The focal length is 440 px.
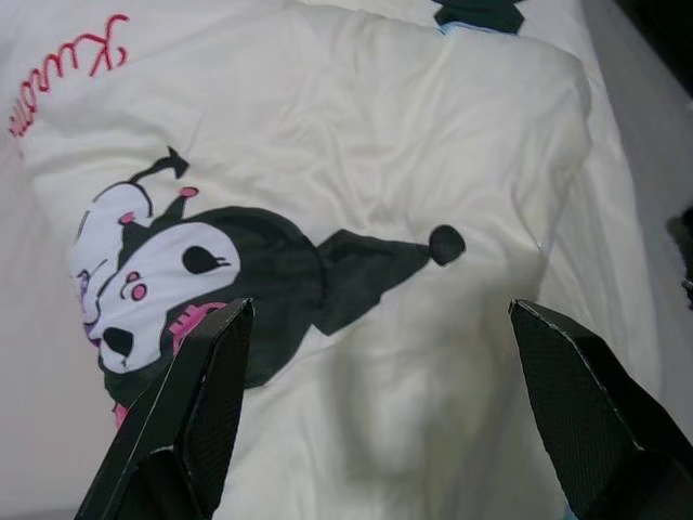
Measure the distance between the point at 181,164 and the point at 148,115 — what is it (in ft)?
0.15

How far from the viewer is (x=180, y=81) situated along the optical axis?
0.30 m

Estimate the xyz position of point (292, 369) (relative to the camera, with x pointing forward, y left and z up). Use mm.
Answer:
(214, 26, -56)

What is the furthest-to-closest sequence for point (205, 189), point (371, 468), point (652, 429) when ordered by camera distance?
point (205, 189)
point (371, 468)
point (652, 429)

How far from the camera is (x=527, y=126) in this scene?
0.919 ft

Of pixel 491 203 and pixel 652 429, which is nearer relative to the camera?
pixel 652 429

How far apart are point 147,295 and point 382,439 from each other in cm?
14.7

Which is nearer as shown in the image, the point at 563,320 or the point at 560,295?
the point at 563,320

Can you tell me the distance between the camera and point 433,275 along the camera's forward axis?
236mm

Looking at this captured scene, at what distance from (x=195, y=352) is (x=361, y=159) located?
0.21 metres

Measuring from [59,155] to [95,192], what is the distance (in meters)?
0.05

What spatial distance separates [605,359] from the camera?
0.270ft

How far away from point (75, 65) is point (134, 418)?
13.08 inches

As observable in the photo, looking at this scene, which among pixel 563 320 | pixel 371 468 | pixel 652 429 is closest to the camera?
pixel 652 429

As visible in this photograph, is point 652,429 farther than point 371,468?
No

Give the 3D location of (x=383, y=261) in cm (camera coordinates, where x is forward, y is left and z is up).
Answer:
(24.0, -2.0, -0.4)

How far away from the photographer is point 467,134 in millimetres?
277

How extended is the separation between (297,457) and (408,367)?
6.6 centimetres

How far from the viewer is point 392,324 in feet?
0.73

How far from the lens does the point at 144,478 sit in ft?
0.21

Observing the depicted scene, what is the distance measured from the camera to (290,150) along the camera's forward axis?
0.28 meters

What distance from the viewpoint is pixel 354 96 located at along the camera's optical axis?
0.29 metres

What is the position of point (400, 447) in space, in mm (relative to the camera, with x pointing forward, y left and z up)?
(199, -24, -88)
